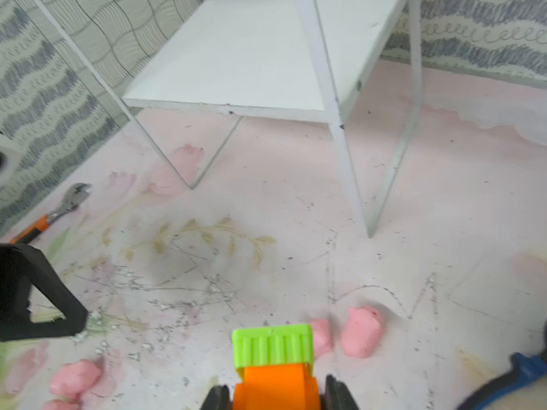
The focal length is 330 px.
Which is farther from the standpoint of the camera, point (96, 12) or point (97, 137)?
point (97, 137)

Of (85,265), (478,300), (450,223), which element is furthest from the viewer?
(85,265)

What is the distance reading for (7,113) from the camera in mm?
608

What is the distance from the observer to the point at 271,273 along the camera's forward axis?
379mm

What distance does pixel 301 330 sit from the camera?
3.90 inches

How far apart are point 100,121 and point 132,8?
8.98 inches

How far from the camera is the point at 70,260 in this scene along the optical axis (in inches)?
20.43

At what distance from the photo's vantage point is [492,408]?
0.244 metres

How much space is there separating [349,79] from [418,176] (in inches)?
7.02

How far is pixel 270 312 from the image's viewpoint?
351 mm

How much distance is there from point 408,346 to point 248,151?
1.123 ft

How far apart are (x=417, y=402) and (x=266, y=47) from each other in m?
0.331

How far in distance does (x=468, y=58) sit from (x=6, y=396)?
742 millimetres

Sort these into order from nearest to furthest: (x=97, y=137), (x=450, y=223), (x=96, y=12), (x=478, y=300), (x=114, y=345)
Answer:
(x=478, y=300) → (x=450, y=223) → (x=114, y=345) → (x=96, y=12) → (x=97, y=137)

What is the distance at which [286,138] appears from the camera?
50.7cm

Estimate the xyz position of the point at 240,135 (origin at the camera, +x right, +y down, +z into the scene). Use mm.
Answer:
(-55, -108, 553)

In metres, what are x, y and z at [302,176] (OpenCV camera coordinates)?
(0.040, -0.036, 0.450)

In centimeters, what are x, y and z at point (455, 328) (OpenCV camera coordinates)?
(15.9, 10.0, 28.3)

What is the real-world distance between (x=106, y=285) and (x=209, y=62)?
0.316 m

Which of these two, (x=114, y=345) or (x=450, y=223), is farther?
(x=114, y=345)

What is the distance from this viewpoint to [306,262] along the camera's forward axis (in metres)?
0.372

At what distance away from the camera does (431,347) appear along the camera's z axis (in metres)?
0.281

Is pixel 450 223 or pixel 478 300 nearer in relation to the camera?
pixel 478 300
